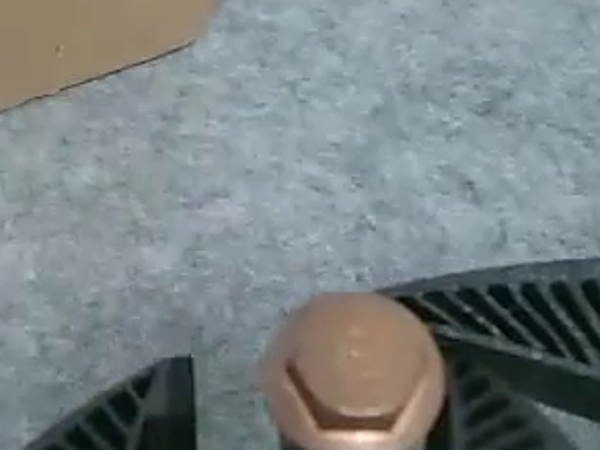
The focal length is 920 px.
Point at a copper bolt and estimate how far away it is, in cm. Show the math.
Location: (354, 364)
Edges: (275, 338), (435, 418)
Span in pixels = sqrt((435 - 275)^2 + (418 - 338)^2) = 179 px
True span ≈ 2.2 cm
Distance from the camera = focal length * true span / span in pixels = 920 * 2.2 / 179 = 11.3 cm
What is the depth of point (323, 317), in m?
0.118
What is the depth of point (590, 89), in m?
0.437
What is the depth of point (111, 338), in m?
0.287
